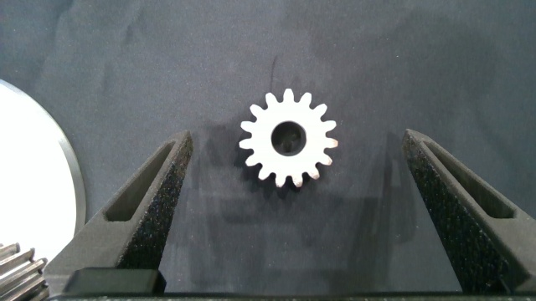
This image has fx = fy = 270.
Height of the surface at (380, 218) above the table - 0 cm
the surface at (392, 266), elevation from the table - 0 cm
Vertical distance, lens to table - 14 cm
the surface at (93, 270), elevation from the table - 8 cm
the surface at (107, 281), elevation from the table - 9 cm
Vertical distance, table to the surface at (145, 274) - 8 cm
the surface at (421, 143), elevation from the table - 4 cm
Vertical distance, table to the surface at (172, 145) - 3 cm
